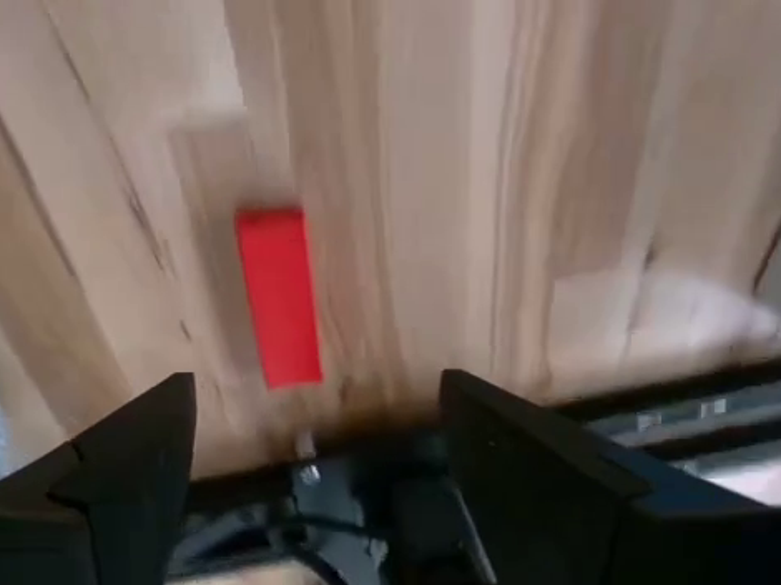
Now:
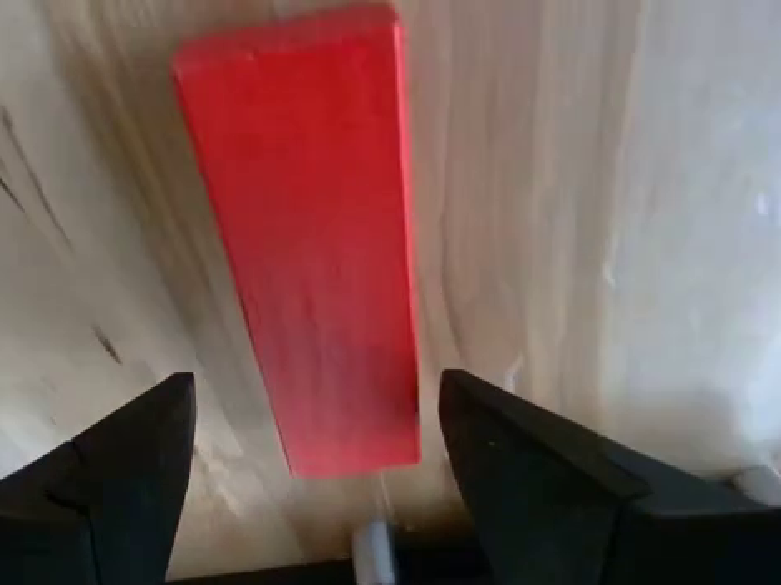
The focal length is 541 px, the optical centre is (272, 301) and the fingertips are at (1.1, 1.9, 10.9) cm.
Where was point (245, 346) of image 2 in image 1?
[247, 331]
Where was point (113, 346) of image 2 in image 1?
[190, 332]
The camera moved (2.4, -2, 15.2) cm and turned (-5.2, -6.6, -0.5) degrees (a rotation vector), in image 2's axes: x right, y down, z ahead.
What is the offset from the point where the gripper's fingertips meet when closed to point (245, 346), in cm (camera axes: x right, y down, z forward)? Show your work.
Same point in image 1: (247, 331)
Lens distortion: small
With the camera's turn undone = (247, 331) rotated by (5.2, 6.6, 0.5) degrees = (309, 282)
Disparity in x = 309 − 245 = 64 px
Pixels from centre = 309 − 272 = 37 px
Depth = (focal length × move right − pixels from centre × move ahead) / disparity = (541 × 2.4 − 37 × 15.2) / 64 = (1298.4 − 562.4) / 64 = 736 / 64 = 11.5 cm
Right of the camera = (x − centre x) × depth / focal length = (245 − 272) × 11.5 / 541 = -0.6 cm
Down from the camera = (y − centre y) × depth / focal length = (346 − 301) × 11.5 / 541 = 1.0 cm
From the fingertips = (right, down, depth) − fingertips = (-0.6, 1.0, 11.5) − (1.1, 1.9, 10.9) = (-1.7, -0.9, 0.6) cm
Between the fingers? maybe
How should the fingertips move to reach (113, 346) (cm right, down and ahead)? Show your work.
Same point in image 1: (190, 332)
Lens distortion: small
With the camera's turn undone = (190, 332) rotated by (5.2, 6.6, 0.5) degrees = (253, 282)
Disparity in x = 253 − 113 = 140 px
Pixels from centre = 253 − 272 = -19 px
Depth = (focal length × move right − pixels from centre × move ahead) / disparity = (541 × 2.4 − (-19) × 15.2) / 140 = (1298.4 − (-288.8)) / 140 = 1587.2 / 140 = 11.3 cm
Right of the camera = (x − centre x) × depth / focal length = (113 − 272) × 11.3 / 541 = -3.3 cm
Down from the camera = (y − centre y) × depth / focal length = (346 − 301) × 11.3 / 541 = 0.9 cm
From the fingertips = (right, down, depth) − fingertips = (-3.3, 0.9, 11.3) − (1.1, 1.9, 10.9) = (-4.4, -1.0, 0.4) cm
Between the fingers? maybe
